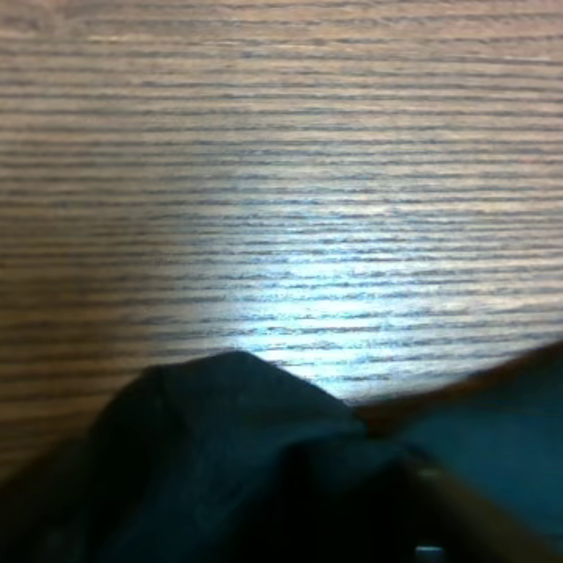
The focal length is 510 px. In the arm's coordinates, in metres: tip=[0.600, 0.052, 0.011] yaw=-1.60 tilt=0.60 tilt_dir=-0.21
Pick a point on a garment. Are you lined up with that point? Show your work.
Garment: at (230, 468)
Where the gripper would land if lowered straight down: (239, 462)
Offset right in the image ≈ -0.001 m
Offset up in the image ≈ -0.001 m
Image right, in the arm's axes = (cos(yaw), sin(yaw)) = (cos(-1.60), sin(-1.60)) = (-0.029, -1.000)
Image up, in the arm's axes = (-sin(yaw), cos(yaw)) = (1.000, -0.029)
Move = offset right * image right + offset up * image up = -0.001 * (-0.029, -1.000) + (-0.001) * (1.000, -0.029) = (-0.001, 0.001) m
Target = tip + move = (0.600, 0.052) + (-0.001, 0.001) = (0.599, 0.053) m
Distance to move = sqrt((-0.001)^2 + 0.001^2) = 0.001 m
Lined up (within 0.02 m)? 0.001 < 0.02, so yes
